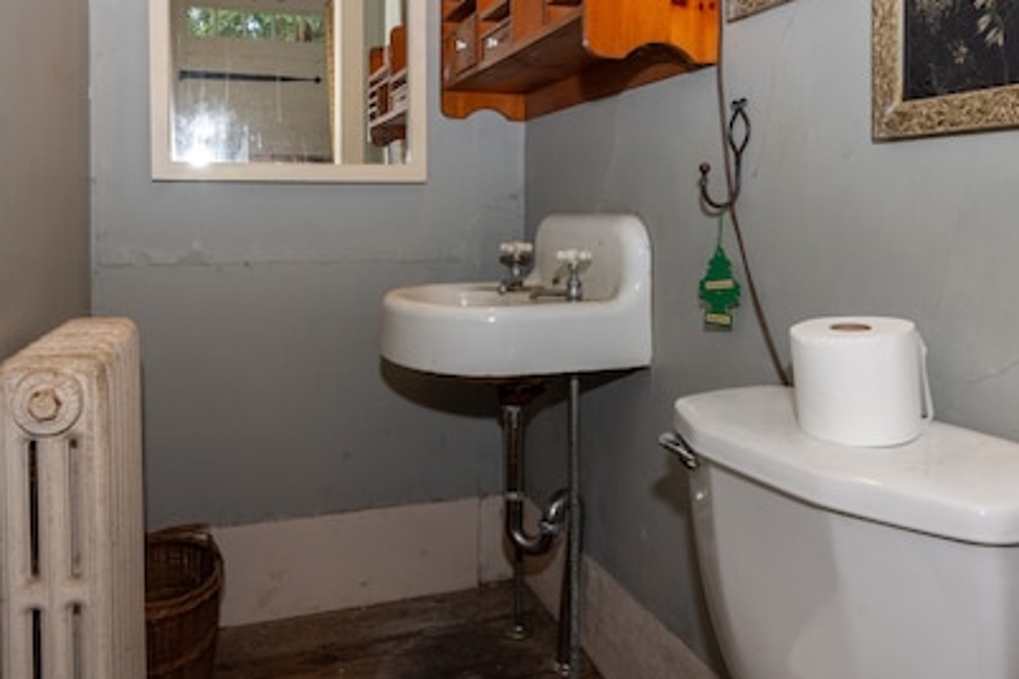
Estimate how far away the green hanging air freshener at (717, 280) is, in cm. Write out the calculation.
Edge pixels: (720, 215), (720, 330)
Physical span ~ 18.3 cm
Span in the image = 330 - 215 = 115 px
Focal length ~ 770 px
Depth = focal length * physical span / span in the image = 770 * 18.3 / 115 = 122.5 cm
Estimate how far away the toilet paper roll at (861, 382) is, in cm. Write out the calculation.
Edge pixels: (791, 382), (928, 382)
Physical span ~ 13.6 cm
Span in the image = 928 - 791 = 137 px
Depth = focal length * physical span / span in the image = 770 * 13.6 / 137 = 76.4 cm
